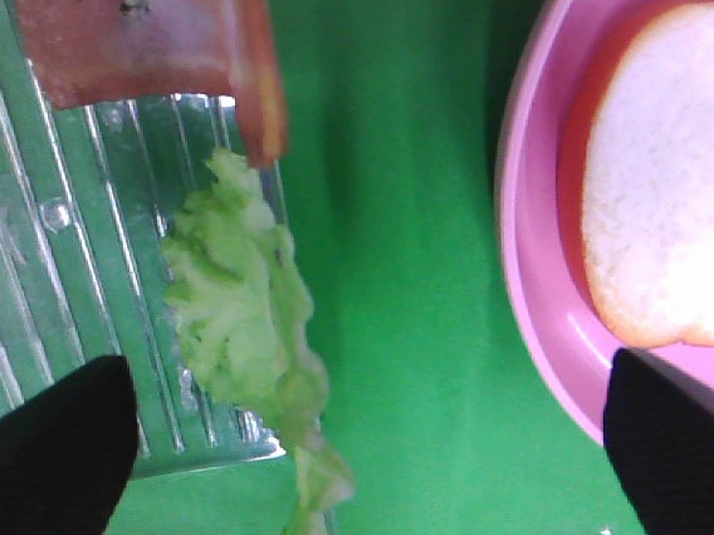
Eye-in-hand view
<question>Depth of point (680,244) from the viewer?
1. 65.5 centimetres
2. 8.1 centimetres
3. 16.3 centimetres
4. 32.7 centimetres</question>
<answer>3</answer>
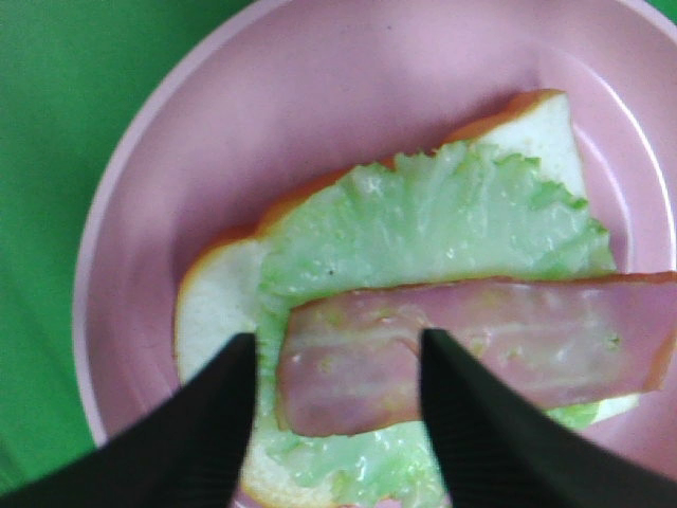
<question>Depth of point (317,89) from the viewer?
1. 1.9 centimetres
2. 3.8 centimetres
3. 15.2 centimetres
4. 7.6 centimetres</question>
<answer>3</answer>
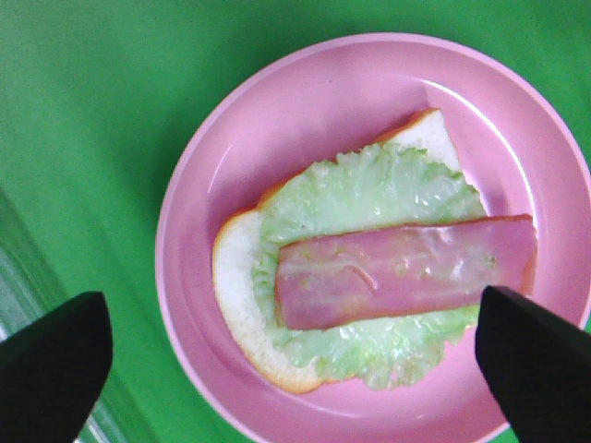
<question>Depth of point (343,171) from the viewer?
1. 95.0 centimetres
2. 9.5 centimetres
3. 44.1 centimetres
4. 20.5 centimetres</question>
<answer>4</answer>
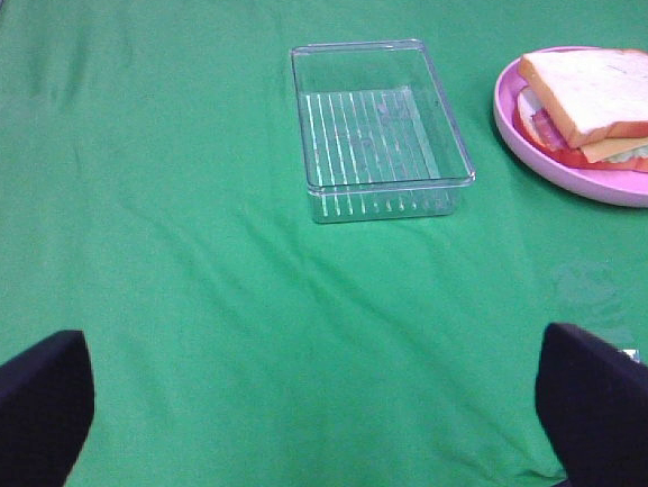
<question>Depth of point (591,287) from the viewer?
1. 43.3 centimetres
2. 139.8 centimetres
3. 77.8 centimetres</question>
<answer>1</answer>
